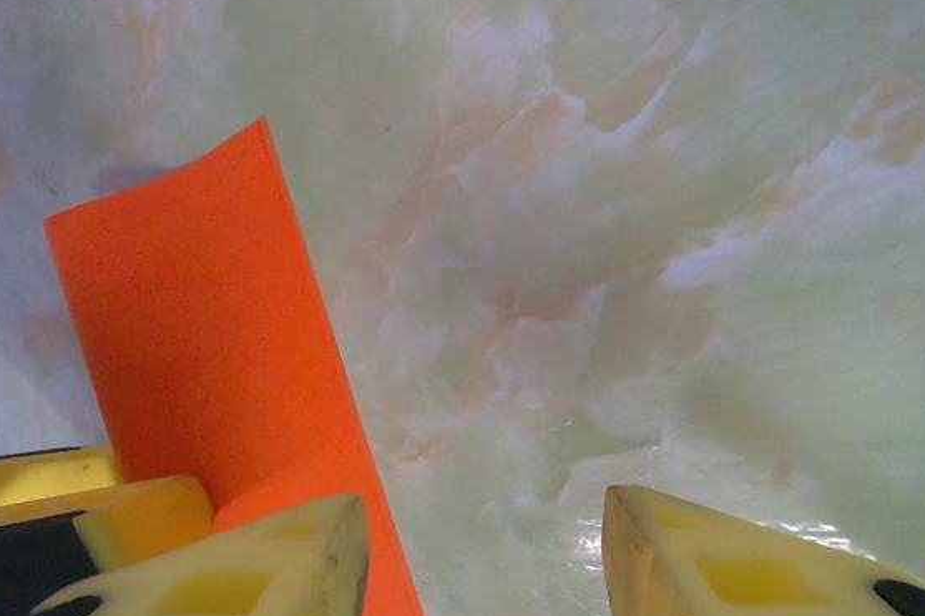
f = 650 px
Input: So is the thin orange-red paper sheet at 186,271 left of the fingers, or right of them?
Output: left
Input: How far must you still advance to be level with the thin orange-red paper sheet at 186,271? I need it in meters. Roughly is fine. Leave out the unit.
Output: 0.10
